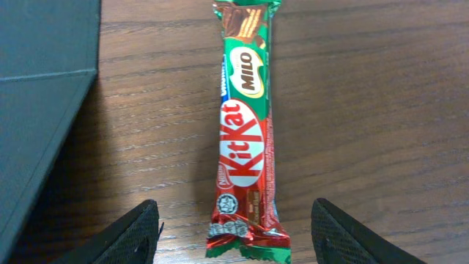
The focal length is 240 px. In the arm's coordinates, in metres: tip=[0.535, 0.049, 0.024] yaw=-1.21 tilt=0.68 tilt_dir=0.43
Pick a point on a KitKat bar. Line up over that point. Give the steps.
KitKat bar: at (246, 229)
Where the gripper would land: (233, 215)
Error right in the picture ≈ 0.006 m
Error up in the picture ≈ -0.006 m
Picture right, in the arm's axes = (cos(yaw), sin(yaw)) = (cos(-1.21), sin(-1.21)) = (0.353, -0.936)
Picture up, in the arm's axes = (-sin(yaw), cos(yaw)) = (0.936, 0.353)
Move = error right × picture right + error up × picture up = 0.006 × (0.353, -0.936) + (-0.006) × (0.936, 0.353) = (-0.003, -0.008) m
Goal = tip + move = (0.535, 0.049) + (-0.003, -0.008) = (0.532, 0.041) m
Distance to move = √((-0.003)² + (-0.008)²) = 0.009 m
Lined up before the move (within 0.02 m)? 0.009 < 0.02, so yes
